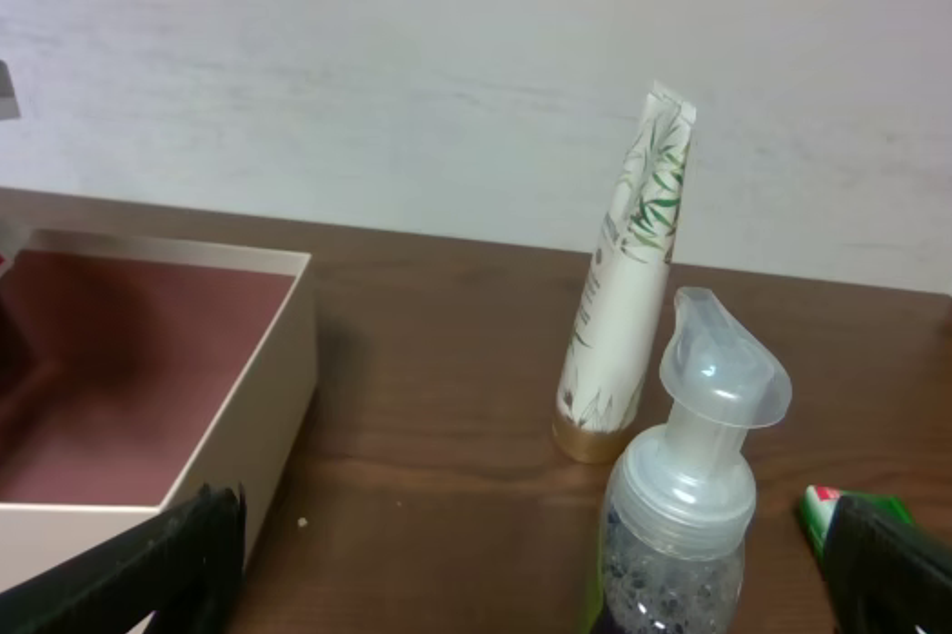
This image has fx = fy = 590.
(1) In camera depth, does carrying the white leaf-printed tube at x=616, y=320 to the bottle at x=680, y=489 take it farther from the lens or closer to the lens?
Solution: Closer
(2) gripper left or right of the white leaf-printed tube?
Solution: Left
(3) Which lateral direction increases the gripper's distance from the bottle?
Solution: Left
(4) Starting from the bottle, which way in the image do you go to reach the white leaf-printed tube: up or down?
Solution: Up
